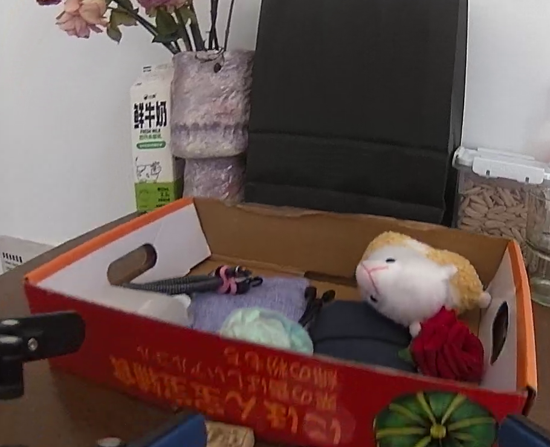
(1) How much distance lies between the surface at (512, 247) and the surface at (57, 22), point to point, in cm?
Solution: 61.2 centimetres
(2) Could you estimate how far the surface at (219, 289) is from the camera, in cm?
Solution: 36.0 centimetres
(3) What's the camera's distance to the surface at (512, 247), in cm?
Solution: 33.3 centimetres
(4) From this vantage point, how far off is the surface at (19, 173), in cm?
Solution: 105.4 centimetres
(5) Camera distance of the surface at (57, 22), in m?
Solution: 0.524 metres
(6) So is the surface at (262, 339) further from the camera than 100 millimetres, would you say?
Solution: yes
